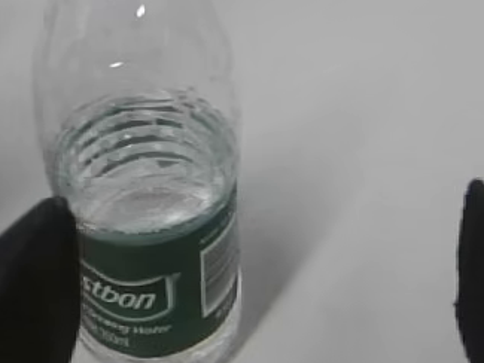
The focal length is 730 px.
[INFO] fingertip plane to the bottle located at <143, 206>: 0.065 m
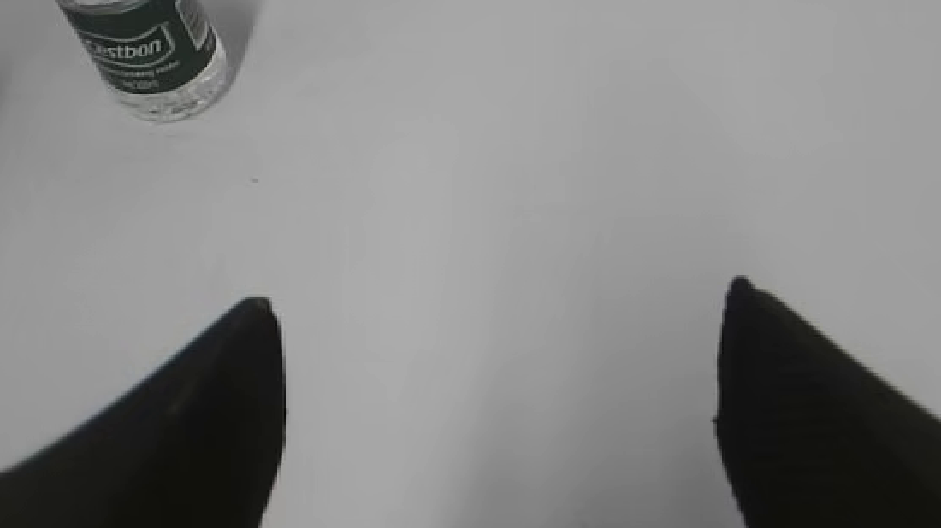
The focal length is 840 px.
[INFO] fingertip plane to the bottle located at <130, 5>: 0.262 m
